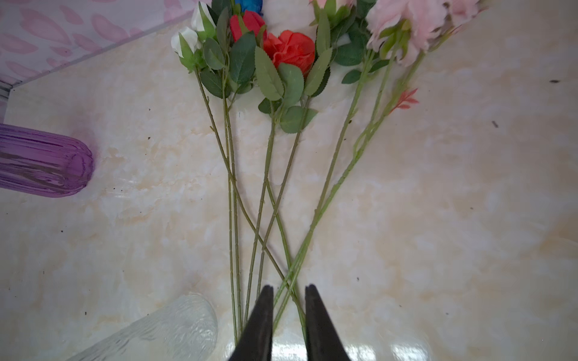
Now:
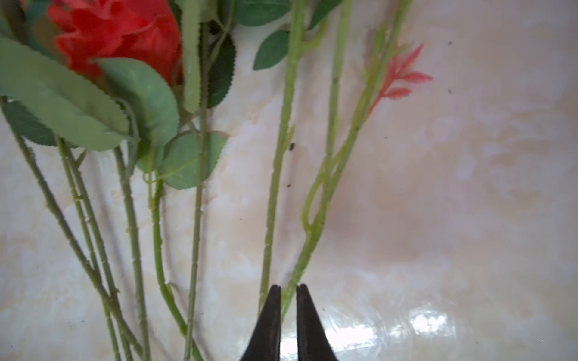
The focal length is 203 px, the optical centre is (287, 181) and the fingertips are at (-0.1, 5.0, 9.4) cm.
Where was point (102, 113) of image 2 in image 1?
[276, 85]
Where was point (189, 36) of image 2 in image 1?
[323, 64]
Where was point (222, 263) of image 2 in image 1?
[301, 173]
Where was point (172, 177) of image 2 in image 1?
[284, 125]
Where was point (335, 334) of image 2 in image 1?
[356, 212]
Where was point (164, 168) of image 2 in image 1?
[283, 119]
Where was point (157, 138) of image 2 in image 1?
[286, 103]
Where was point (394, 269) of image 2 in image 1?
[390, 183]
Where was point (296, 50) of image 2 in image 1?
[363, 78]
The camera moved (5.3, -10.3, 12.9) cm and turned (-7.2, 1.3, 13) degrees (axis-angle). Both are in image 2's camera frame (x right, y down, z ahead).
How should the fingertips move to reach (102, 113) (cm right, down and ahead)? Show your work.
In image 1: (276, 85)
Lens distortion: small
Corrected for the turn = (276, 85) rotated by (7.2, -1.3, -13) degrees = (245, 58)
Shift in x = 245 - 102 = 143 px
Pixels from centre = 245 - 287 = -42 px
Depth = (focal length × move right - pixels from centre × move ahead) / shift = (203 × 5.3 - (-42) × 12.9) / 143 = (1075.9 - (-541.8)) / 143 = 1617.7 / 143 = 11.3 cm
Right of the camera ≈ -10.3 cm
Down from the camera ≈ -3.6 cm
Offset = (right, down, depth) - fingertips = (-10.3, -3.6, 11.3) - (-0.1, 5.0, 9.4) = (-10.2, -8.6, 1.9) cm
Between the fingers? no
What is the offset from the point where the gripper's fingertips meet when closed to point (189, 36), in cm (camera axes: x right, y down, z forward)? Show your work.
In image 1: (323, 64)
Lens distortion: small
Corrected for the turn = (323, 64) rotated by (7.2, -1.3, -13) degrees = (289, 22)
Shift in x = 289 - 189 = 100 px
Pixels from centre = 289 - 287 = 2 px
Depth = (focal length × move right - pixels from centre × move ahead) / shift = (203 × 5.3 - 2 × 12.9) / 100 = (1075.9 - 25.8) / 100 = 1050.1 / 100 = 10.5 cm
Right of the camera ≈ -5.1 cm
Down from the camera ≈ -7.1 cm
Offset = (right, down, depth) - fingertips = (-5.1, -7.1, 10.5) - (-0.1, 5.0, 9.4) = (-5.0, -12.1, 1.1) cm
Between the fingers? no
